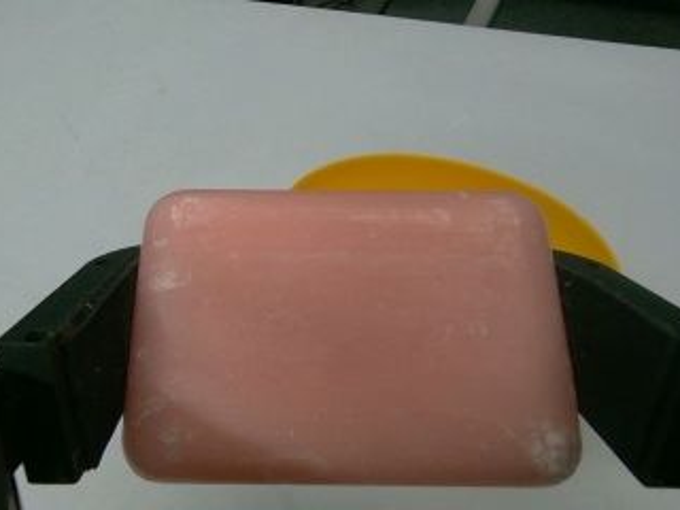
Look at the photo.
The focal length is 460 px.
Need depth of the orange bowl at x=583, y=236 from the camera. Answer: about 18.1 centimeters
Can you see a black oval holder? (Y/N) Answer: N
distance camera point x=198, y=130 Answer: about 30.9 centimeters
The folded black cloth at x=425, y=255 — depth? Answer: no folded black cloth visible
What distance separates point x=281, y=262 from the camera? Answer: about 8.1 centimeters
